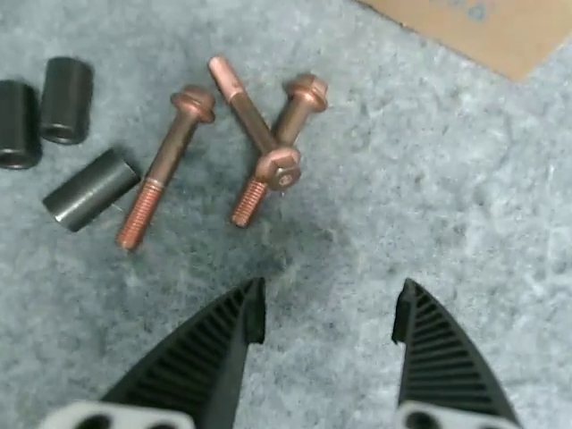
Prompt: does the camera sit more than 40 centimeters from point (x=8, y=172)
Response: no

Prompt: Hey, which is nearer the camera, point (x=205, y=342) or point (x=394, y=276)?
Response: point (x=205, y=342)

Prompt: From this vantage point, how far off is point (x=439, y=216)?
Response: approx. 17.8 centimeters

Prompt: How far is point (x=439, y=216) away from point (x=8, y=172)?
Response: approx. 18.6 centimeters

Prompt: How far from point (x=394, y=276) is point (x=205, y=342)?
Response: approx. 9.4 centimeters

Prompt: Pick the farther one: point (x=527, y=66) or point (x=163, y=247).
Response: point (x=527, y=66)

